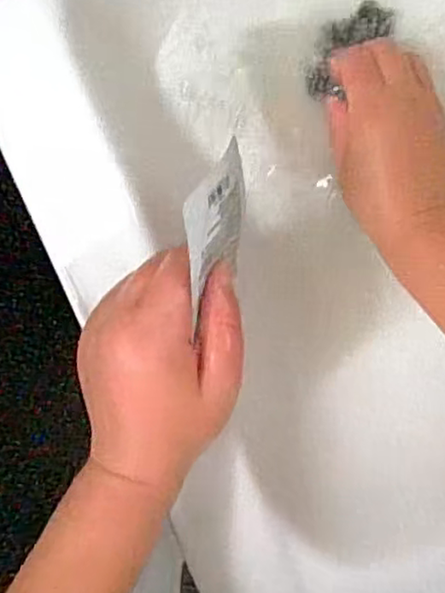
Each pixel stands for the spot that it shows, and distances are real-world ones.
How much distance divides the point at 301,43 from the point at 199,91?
0.082m

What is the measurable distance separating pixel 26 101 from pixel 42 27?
0.042 m

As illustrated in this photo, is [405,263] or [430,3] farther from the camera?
[430,3]

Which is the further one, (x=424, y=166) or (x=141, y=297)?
(x=424, y=166)

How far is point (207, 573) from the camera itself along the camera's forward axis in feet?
1.280

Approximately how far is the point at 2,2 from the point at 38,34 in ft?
0.080

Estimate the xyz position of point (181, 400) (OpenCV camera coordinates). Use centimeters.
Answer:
(-1.9, 5.0, 31.8)

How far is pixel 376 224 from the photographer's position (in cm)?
40.6

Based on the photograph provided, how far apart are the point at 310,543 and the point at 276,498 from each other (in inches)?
1.28

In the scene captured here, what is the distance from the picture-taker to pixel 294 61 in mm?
435

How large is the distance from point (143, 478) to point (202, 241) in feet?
0.403

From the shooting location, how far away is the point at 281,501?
401 millimetres

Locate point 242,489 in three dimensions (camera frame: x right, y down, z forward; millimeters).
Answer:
(13, 116, 396)

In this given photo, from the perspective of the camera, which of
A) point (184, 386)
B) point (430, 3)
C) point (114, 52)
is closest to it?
point (184, 386)

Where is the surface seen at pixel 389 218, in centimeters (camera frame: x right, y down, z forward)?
(10.5, -5.0, 40.2)

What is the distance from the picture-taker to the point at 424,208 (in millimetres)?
396

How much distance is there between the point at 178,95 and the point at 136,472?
0.780ft

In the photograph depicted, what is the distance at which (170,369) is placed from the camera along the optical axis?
311 millimetres

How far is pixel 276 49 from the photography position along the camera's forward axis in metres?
0.433

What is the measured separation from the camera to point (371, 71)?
1.307 feet

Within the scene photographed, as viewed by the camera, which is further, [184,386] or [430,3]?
[430,3]

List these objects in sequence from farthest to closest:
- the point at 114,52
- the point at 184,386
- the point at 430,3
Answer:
the point at 430,3 > the point at 114,52 > the point at 184,386

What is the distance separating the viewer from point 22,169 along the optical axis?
36.1 cm
